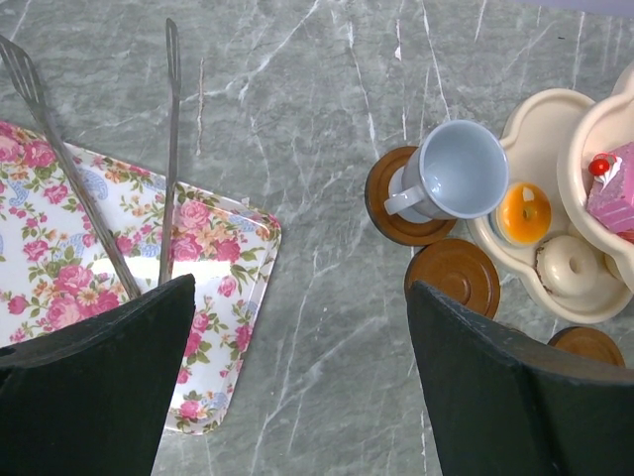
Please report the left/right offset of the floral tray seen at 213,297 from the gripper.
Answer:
Roughly 9.3cm to the left.
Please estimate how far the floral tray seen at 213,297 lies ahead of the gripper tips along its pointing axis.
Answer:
Something like 11.1cm.
